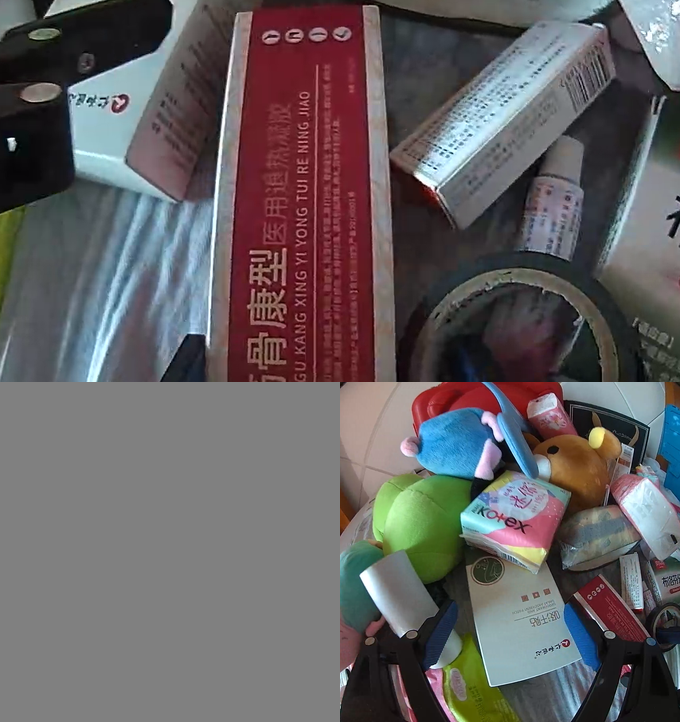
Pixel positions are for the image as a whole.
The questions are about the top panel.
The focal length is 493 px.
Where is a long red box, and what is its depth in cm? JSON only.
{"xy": [298, 269], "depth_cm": 10.1}
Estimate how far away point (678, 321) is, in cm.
9.1
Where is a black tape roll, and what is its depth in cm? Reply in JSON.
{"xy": [519, 349], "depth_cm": 9.8}
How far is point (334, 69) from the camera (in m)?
0.116
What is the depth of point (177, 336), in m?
0.130
